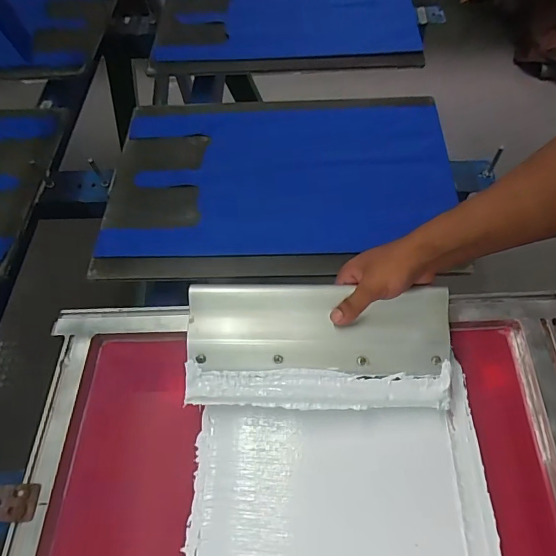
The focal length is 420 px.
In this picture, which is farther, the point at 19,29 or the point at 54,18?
the point at 54,18

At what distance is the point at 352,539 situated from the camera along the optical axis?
45.9 cm

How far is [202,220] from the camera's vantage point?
0.724 meters

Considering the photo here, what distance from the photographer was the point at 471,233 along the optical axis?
1.435 feet

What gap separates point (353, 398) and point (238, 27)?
33.45 inches

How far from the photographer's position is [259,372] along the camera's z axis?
49.2cm

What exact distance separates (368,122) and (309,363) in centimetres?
50.8

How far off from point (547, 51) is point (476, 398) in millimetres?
2261

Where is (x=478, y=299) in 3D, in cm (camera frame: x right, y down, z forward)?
(26.1, 2.7, 53.3)

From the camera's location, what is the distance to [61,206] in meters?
0.742

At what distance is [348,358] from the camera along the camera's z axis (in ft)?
1.581

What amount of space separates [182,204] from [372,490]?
0.513 meters

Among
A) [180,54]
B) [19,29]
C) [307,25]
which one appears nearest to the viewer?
[19,29]

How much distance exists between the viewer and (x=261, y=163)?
0.774 meters

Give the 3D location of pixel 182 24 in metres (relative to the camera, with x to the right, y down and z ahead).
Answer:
(-0.216, -0.573, 0.956)

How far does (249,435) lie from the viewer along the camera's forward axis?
520 millimetres

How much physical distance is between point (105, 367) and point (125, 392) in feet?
0.142

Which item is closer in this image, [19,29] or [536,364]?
[536,364]

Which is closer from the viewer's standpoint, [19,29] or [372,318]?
[372,318]

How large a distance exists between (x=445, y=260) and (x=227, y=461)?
1.139 ft

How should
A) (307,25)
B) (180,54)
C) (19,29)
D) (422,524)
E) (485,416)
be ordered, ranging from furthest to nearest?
(307,25) > (180,54) > (19,29) > (485,416) > (422,524)

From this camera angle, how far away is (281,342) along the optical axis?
0.485m

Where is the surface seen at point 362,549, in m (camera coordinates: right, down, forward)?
(0.092, 0.292, 0.453)
